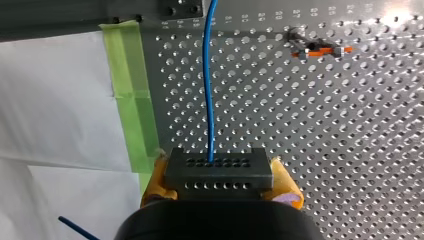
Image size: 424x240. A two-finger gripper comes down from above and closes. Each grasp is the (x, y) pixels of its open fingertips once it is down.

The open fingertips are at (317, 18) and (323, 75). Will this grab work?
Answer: Yes

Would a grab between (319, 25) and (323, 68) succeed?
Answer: Yes

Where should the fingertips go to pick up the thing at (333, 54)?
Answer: [[309, 28], [312, 67]]

